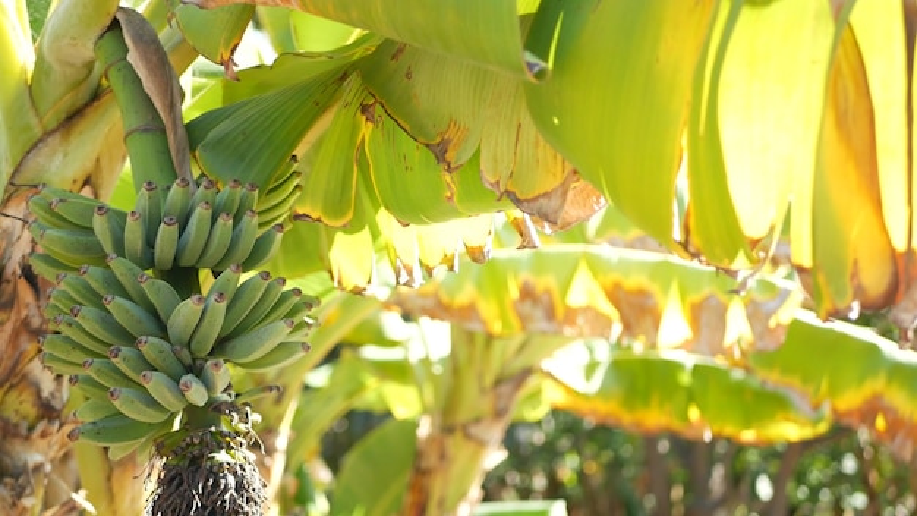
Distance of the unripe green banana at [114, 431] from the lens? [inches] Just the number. 97.4
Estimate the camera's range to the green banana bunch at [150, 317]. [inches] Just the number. 96.8
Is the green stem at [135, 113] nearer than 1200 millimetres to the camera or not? no
